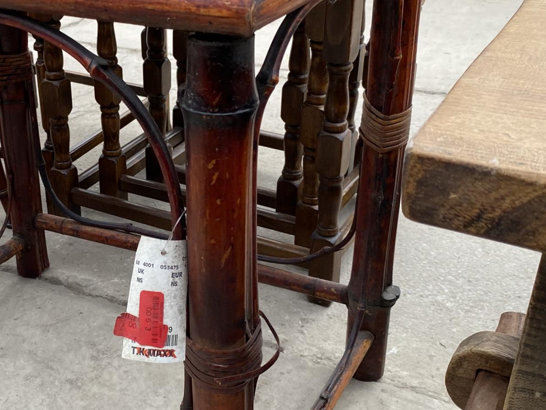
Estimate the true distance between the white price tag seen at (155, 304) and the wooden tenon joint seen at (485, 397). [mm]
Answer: 224 mm.
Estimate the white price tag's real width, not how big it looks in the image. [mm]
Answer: 39 mm.
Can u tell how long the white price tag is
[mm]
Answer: 86 mm.
